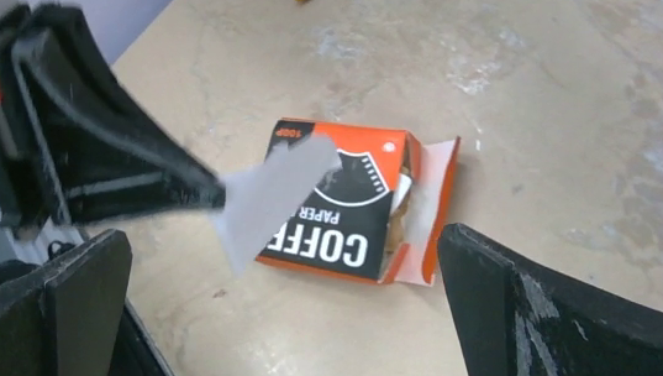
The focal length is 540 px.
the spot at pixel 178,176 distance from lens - 26 cm
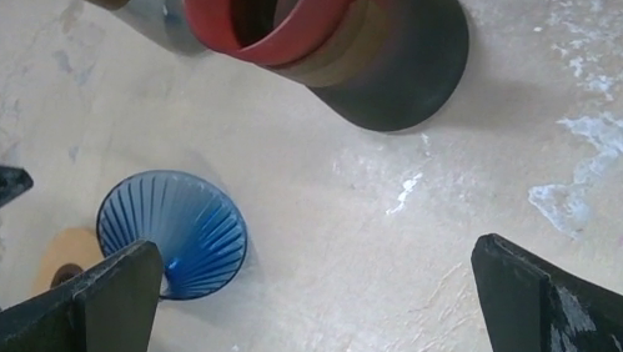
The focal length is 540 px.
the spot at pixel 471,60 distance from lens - 29 cm
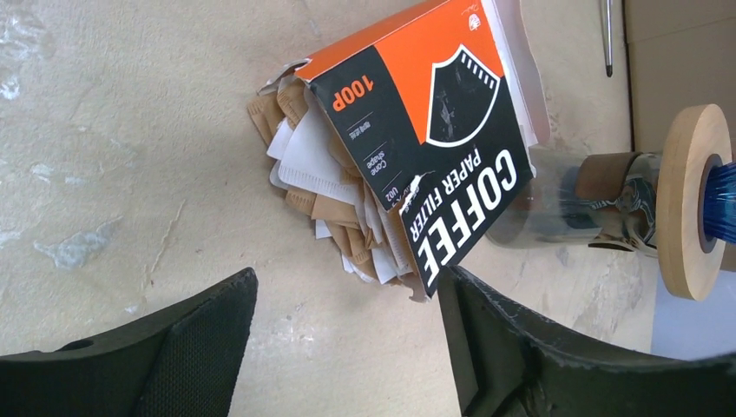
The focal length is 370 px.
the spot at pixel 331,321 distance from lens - 23 cm
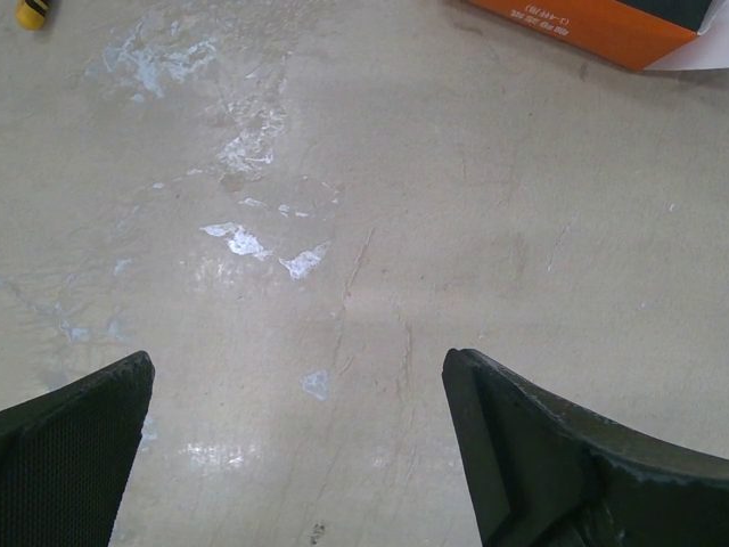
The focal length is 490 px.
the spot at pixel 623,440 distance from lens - 8 cm
